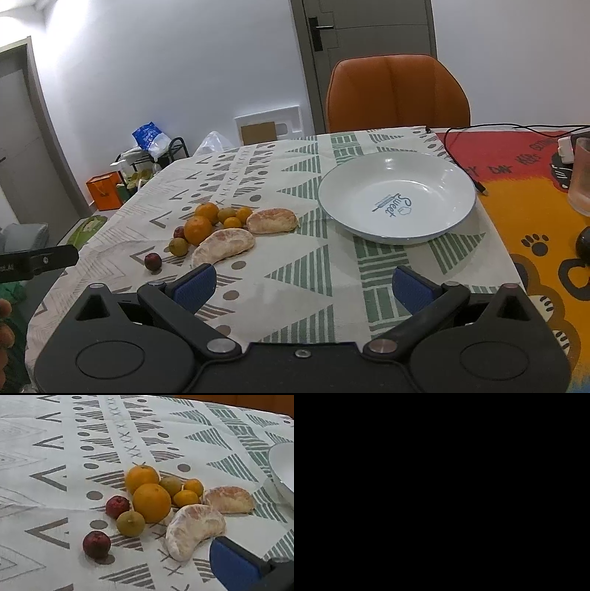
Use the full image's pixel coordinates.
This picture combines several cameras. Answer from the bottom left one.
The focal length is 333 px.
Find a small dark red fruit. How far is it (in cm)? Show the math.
Position in the image: (96, 544)
Opposite edges: (92, 559), (100, 531)
Apparent size = √((100 − 92)² + (559 − 531)²) = 29 px
Physical size ≈ 2.8 cm
Distance from the camera = focal length × physical size ÷ apparent size = 333 × 2.8 ÷ 29 = 32.2 cm
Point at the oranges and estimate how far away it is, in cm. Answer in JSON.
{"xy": [152, 502], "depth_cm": 34.0}
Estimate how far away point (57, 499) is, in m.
0.368
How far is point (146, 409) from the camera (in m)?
0.606
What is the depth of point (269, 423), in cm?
64.5
